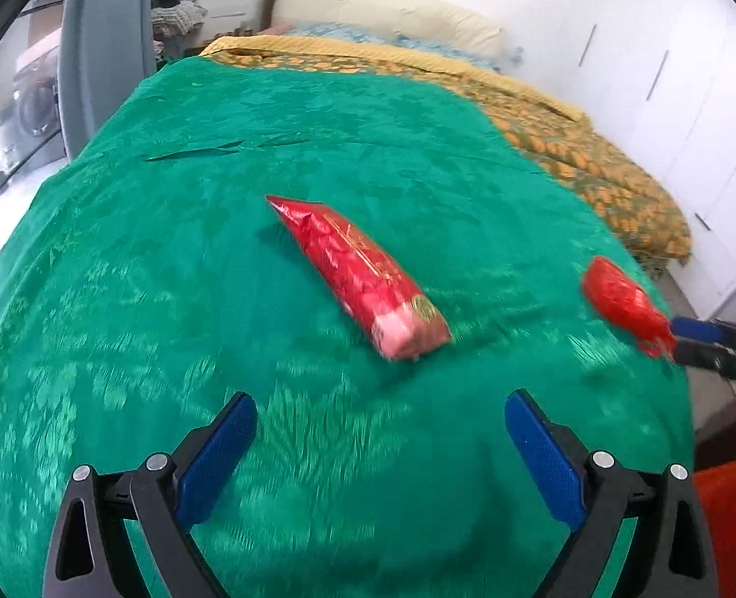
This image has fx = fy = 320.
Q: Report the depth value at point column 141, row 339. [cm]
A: It's 12.1 centimetres away.
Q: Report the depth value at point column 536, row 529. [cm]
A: It's 9.2 centimetres away.
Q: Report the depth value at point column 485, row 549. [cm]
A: It's 8.6 centimetres away.
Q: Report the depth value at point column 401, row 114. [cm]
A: It's 40.7 centimetres away.
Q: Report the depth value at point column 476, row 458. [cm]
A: It's 11.3 centimetres away.
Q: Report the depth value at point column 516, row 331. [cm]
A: It's 16.4 centimetres away.
